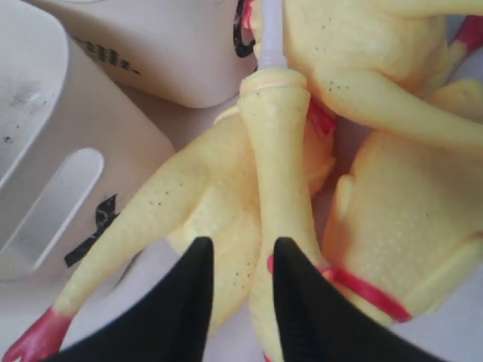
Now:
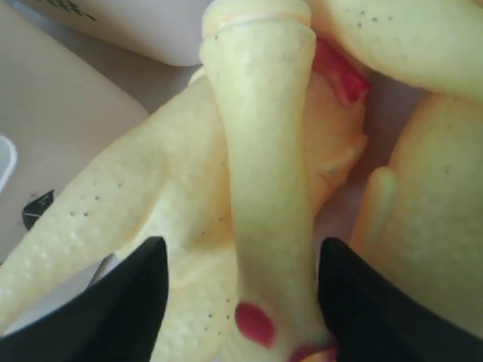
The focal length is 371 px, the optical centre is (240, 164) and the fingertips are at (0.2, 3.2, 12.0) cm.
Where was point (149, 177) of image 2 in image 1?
[199, 180]
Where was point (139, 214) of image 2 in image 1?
[192, 205]
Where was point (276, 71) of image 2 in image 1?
[292, 115]
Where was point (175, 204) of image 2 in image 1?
[214, 198]
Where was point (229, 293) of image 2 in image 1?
[250, 259]
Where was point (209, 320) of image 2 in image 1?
[236, 278]
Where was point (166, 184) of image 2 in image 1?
[209, 185]
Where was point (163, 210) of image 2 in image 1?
[207, 202]
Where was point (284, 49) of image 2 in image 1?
[297, 103]
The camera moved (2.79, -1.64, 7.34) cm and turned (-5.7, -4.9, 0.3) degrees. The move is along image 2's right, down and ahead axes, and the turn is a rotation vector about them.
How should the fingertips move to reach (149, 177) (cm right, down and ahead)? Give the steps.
Match in image 1: (199, 180)
Lens distortion: small
With the camera's turn undone = (199, 180) rotated by (5.7, 4.9, -0.3) degrees = (231, 143)
Disparity in x = 231 - 149 = 82 px
Pixels from centre = 231 - 240 = -9 px
Depth = (focal length * move right - pixels from centre * move ahead) / disparity = (371 * 2.79 - (-9) * 7.34) / 82 = (1035.09 - (-66.06)) / 82 = 1101.15 / 82 = 13.4 cm
Right of the camera = (x - centre x) * depth / focal length = (149 - 240) * 13.4 / 371 = -3.3 cm
Down from the camera = (y - centre y) * depth / focal length = (177 - 164) * 13.4 / 371 = 0.5 cm
From the fingertips = (right, down, depth) - fingertips = (-3.3, 0.5, 13.4) - (0.2, 3.2, 12.0) = (-3.5, -2.7, 1.4) cm
Would the fingertips close on that exact spot? no
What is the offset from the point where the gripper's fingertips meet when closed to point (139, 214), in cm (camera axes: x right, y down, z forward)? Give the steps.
Match in image 1: (192, 205)
Lens distortion: small
With the camera's turn undone = (192, 205) rotated by (5.7, 4.9, -0.3) degrees = (224, 168)
Disparity in x = 224 - 139 = 85 px
Pixels from centre = 224 - 240 = -16 px
Depth = (focal length * move right - pixels from centre * move ahead) / disparity = (371 * 2.79 - (-16) * 7.34) / 85 = (1035.09 - (-117.44)) / 85 = 1152.53 / 85 = 13.6 cm
Right of the camera = (x - centre x) * depth / focal length = (139 - 240) * 13.6 / 371 = -3.7 cm
Down from the camera = (y - centre y) * depth / focal length = (214 - 164) * 13.6 / 371 = 1.8 cm
From the fingertips = (right, down, depth) - fingertips = (-3.7, 1.8, 13.6) - (0.2, 3.2, 12.0) = (-3.9, -1.4, 1.6) cm
Would the fingertips close on that exact spot? no
